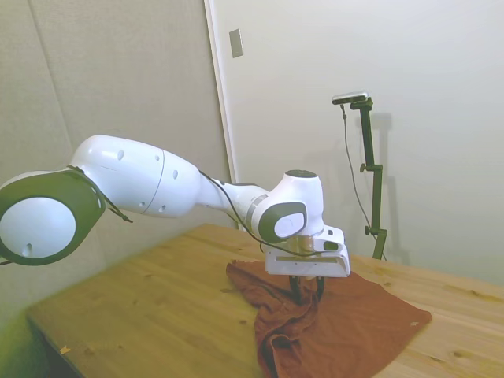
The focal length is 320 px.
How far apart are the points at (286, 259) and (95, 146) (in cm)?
47.8
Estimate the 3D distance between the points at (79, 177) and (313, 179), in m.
0.422
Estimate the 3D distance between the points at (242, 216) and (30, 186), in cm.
38.8
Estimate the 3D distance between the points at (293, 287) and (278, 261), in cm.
8.3
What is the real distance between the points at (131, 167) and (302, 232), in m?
0.375
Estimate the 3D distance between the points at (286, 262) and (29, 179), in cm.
53.5
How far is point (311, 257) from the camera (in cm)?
71.8
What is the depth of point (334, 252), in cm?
68.7
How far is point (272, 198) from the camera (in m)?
0.620
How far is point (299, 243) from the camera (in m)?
0.680
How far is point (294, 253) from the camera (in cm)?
72.2
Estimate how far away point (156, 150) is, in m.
0.485
